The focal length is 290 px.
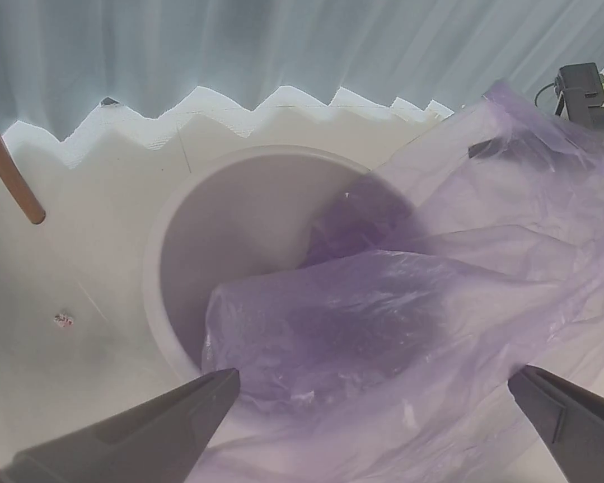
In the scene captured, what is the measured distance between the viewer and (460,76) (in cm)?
81.8

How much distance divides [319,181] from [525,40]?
43.49 inches

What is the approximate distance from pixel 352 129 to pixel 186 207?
0.62 meters

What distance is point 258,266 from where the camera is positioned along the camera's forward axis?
376mm

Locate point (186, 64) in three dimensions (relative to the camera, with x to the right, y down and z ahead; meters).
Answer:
(-0.241, -0.337, 0.506)

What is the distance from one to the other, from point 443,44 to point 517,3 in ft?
1.02

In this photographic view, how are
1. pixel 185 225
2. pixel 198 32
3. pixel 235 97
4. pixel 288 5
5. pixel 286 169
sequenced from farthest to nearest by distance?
pixel 235 97 > pixel 198 32 > pixel 288 5 > pixel 286 169 > pixel 185 225

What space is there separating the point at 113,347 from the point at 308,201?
1.018 feet

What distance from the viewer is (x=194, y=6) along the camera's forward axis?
415 mm

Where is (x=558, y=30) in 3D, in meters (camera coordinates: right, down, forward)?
(0.944, -0.834, 0.660)

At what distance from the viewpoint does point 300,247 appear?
1.141ft

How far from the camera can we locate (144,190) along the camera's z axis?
47.7 centimetres

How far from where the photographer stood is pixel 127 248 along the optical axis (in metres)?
0.42

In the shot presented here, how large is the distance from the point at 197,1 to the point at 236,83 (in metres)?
0.18

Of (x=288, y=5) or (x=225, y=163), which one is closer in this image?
(x=225, y=163)

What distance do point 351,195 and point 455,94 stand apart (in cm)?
94.2

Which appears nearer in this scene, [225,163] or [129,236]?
[225,163]

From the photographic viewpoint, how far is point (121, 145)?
514 mm

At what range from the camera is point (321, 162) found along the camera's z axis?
0.851 feet

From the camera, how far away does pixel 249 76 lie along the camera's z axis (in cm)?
54.3

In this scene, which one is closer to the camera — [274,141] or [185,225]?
[185,225]

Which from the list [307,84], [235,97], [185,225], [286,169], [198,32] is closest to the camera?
[185,225]

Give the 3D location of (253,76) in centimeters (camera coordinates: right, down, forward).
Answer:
(-10.8, -32.6, 53.9)
